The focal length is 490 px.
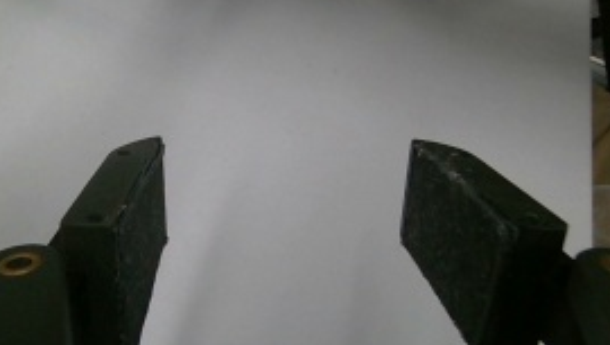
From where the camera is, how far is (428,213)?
101mm

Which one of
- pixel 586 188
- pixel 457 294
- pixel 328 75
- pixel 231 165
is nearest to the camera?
pixel 457 294

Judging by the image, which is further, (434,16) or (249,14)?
(434,16)

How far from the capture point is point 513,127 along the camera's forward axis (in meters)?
0.262

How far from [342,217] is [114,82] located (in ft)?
0.368

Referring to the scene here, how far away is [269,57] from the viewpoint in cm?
23.1

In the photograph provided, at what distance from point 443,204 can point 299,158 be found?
12.3cm

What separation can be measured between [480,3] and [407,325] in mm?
196

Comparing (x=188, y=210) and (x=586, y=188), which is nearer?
(x=188, y=210)

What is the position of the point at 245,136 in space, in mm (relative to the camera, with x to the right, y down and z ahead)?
(-26, -16, 209)

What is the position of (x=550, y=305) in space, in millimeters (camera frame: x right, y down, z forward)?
(37, 20, 80)

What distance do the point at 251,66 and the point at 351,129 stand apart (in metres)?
0.054

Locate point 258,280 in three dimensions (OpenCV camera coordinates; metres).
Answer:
(-0.018, 0.041, 0.185)

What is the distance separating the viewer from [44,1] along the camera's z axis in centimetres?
20.5

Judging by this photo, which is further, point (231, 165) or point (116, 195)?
point (231, 165)

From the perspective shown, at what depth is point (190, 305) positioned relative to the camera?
0.172m

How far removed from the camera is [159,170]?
97mm

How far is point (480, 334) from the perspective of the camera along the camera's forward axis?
0.084 metres

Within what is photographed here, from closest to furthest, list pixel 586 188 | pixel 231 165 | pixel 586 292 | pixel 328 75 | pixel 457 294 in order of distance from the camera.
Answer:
pixel 586 292 < pixel 457 294 < pixel 231 165 < pixel 328 75 < pixel 586 188

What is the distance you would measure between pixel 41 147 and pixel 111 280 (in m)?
0.133

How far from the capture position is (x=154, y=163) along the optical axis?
9.2 cm

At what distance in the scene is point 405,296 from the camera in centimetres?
20.3

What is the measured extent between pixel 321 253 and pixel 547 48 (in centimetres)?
19.5
